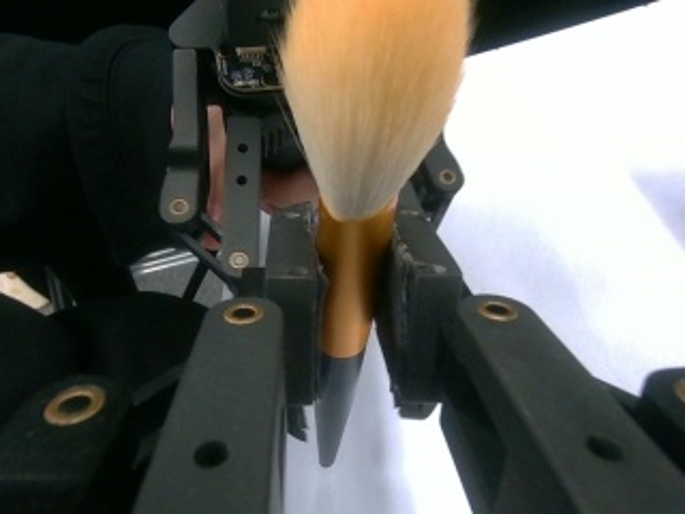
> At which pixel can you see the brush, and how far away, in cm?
(349,281), 9.7 cm
